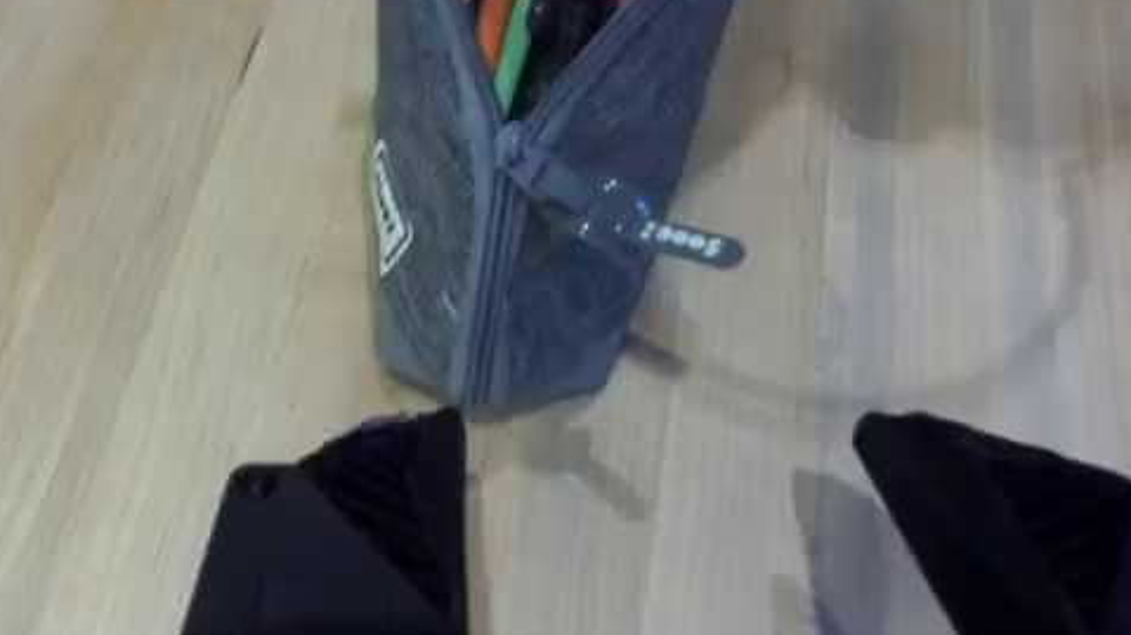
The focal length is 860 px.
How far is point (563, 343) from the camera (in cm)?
25.3
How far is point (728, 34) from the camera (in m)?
0.331
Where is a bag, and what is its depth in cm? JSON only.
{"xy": [522, 213], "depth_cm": 21.7}
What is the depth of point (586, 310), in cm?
25.2
